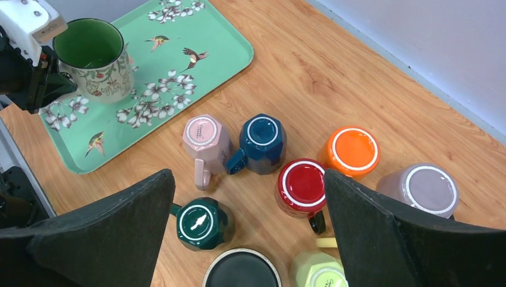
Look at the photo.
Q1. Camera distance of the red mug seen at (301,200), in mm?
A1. Around 376mm.

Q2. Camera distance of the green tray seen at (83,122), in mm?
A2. Around 534mm.

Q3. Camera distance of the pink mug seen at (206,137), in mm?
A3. Around 394mm.

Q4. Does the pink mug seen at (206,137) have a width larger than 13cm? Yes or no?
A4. No.

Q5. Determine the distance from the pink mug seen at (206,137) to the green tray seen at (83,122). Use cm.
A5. Around 31.7cm.

